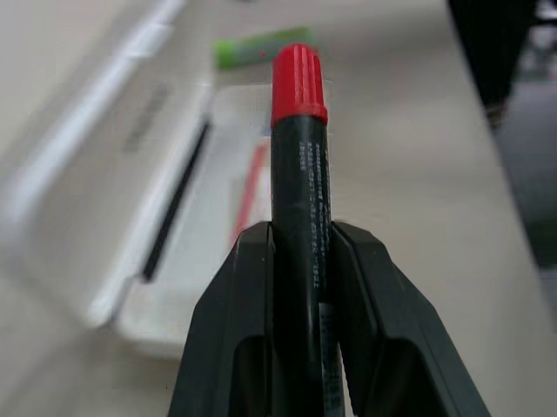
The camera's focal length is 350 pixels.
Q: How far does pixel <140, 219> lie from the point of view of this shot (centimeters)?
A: roughly 18.7 centimeters
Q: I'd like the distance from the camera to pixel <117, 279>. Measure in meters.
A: roughly 0.172 meters
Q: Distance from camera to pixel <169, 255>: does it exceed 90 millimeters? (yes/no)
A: yes
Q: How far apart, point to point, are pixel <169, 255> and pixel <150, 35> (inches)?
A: roughly 4.4 inches
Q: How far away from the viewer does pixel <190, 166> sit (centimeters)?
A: roughly 23.1 centimeters
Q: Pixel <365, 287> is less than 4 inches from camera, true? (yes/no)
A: yes
